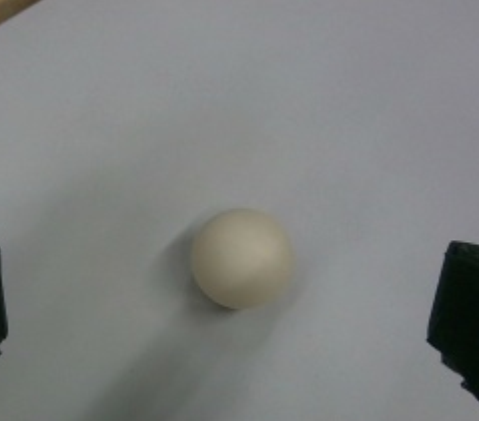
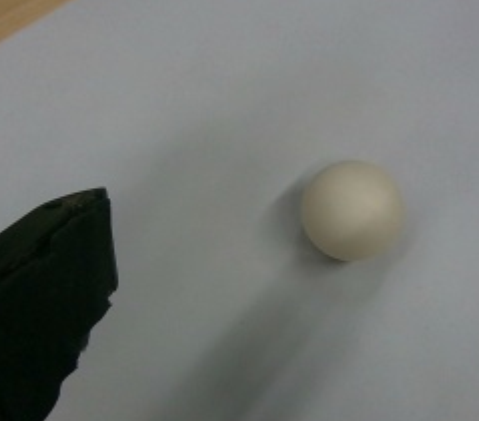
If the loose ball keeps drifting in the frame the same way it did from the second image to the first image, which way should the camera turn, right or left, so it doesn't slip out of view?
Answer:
Left.
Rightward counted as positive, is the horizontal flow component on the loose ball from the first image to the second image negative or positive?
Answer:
Positive.
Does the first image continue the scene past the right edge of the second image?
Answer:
Yes.
